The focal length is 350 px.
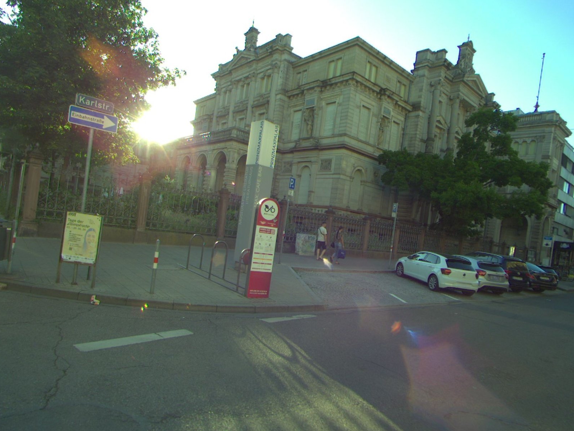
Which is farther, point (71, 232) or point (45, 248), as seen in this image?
point (71, 232)

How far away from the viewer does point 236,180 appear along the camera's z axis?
1432 inches

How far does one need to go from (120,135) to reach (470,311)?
10621mm

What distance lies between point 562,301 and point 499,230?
3407 cm

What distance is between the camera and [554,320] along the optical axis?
11.3 m

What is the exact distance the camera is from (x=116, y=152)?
505 inches

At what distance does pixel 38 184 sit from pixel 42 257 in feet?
10.7

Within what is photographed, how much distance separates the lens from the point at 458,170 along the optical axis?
2858 centimetres

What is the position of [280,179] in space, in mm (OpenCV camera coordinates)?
(-650, -3297, 34321)

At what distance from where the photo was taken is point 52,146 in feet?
35.2

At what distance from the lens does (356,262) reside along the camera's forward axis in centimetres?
1865

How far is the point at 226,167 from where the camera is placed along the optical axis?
3167 centimetres

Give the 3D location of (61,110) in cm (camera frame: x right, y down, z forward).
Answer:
(-663, -297, 1014)

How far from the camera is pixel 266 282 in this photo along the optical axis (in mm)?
7480

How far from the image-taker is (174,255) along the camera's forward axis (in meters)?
11.6

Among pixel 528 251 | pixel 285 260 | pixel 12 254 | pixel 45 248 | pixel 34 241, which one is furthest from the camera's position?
pixel 528 251

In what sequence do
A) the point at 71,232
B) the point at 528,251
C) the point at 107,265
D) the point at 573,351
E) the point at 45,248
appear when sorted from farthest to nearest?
the point at 528,251
the point at 71,232
the point at 45,248
the point at 107,265
the point at 573,351

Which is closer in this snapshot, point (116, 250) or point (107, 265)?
point (107, 265)

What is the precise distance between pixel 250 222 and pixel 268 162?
176 centimetres

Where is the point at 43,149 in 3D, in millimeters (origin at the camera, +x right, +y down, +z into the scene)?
(-8441, -2194, 11859)

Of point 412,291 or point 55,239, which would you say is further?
point 412,291

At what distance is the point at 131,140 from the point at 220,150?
1882 cm

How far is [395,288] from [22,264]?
37.8 feet
